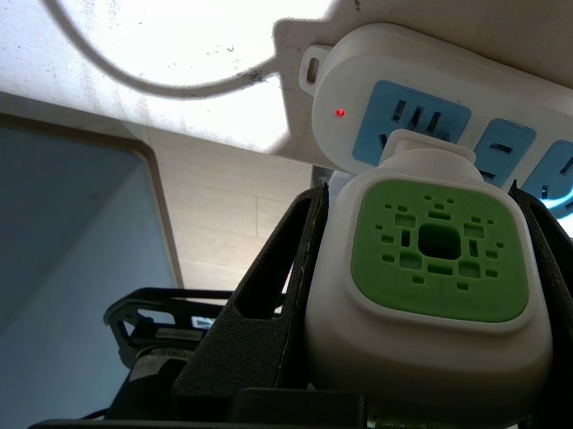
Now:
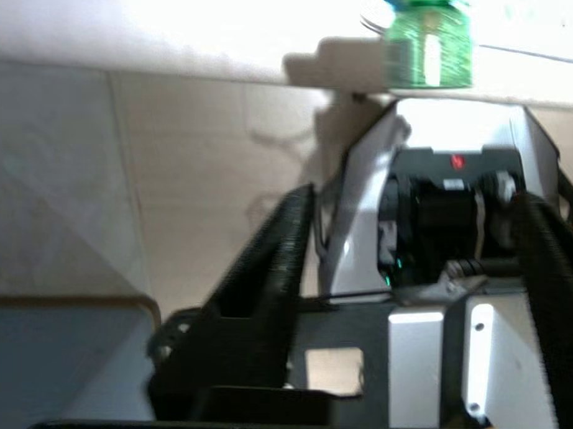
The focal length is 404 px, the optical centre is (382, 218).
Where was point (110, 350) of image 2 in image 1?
[112, 197]
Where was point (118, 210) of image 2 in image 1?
hidden
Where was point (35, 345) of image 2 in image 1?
[40, 179]
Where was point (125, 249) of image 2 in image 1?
hidden
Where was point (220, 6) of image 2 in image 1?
[158, 75]
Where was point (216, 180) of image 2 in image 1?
hidden
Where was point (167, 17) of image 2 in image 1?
[79, 74]
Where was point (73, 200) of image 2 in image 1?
hidden
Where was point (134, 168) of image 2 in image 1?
hidden
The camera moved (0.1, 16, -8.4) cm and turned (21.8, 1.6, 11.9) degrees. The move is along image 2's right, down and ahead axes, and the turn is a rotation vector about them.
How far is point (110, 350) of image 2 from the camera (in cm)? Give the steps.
Same point in image 1: (112, 197)
Lens distortion: small
Corrected for the turn = (112, 197) rotated by (-21.8, -1.6, -11.9) degrees = (90, 422)
Shift in y = 422 − 350 = 72 px
Pixels from centre = 422 − 218 = 204 px
Depth = (focal length × move down − pixels from centre × move ahead) / shift = (404 × 16 − 204 × (-8.4)) / 72 = (6464 − (-1713.6)) / 72 = 8177.6 / 72 = 113.6 cm
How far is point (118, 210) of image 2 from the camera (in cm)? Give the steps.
Same point in image 1: hidden, so can't triangulate
Estimated depth ≈ 118.3 cm
